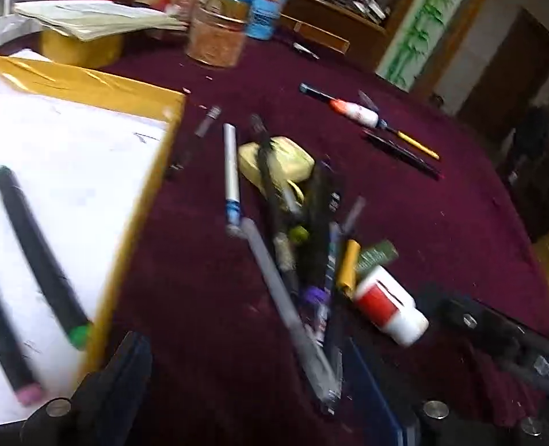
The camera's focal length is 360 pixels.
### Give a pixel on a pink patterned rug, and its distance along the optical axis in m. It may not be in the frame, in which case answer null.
null

### Taking depth into account, what's the distance between the spot at x=502, y=31 and the spot at x=446, y=193, in m? No need to be exact.
About 4.54 m apart.

### Distance of the spot at x=218, y=346 relative to the spot at x=378, y=378, in m? No need to be exact.
Straight line: 0.13 m.

### What's the distance from my viewpoint to the yellow tray at pixel x=136, y=216, in m? No need to be exact. It may not be in the frame, in which case answer null.
It's about 0.18 m away.

